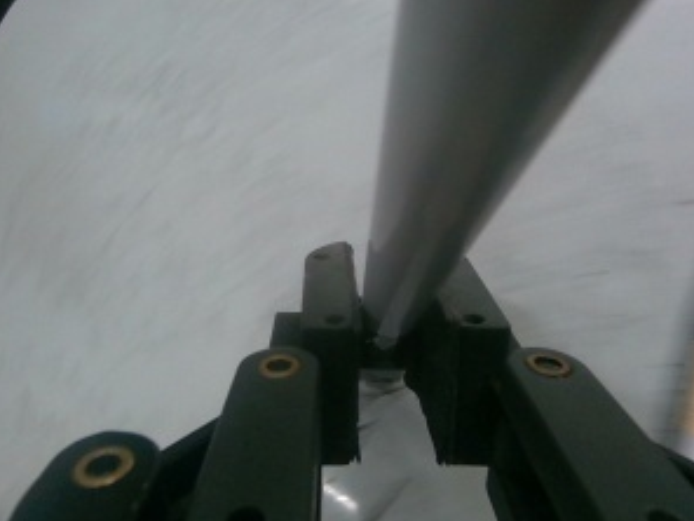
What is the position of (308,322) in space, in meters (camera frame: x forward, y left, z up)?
(0.079, 0.006, -0.010)

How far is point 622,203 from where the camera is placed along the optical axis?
111 millimetres

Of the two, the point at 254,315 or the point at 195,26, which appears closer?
the point at 254,315

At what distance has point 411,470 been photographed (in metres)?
0.091

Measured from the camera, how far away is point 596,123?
0.119 meters

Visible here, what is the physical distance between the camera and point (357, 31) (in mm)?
164

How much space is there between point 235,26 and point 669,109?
0.495 feet

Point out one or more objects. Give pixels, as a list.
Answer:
- grey marker (474,130)

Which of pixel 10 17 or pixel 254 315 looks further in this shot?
pixel 10 17

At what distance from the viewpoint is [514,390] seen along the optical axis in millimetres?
69

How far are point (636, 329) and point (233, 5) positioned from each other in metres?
0.182

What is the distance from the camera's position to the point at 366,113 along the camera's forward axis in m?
0.151

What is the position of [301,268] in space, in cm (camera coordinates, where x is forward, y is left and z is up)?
(14.3, 1.3, -0.2)

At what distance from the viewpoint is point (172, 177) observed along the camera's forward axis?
0.183m

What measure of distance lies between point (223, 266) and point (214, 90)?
72 mm

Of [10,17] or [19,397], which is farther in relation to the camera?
[10,17]

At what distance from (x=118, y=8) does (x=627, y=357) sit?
0.856ft

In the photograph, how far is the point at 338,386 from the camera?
7.8cm
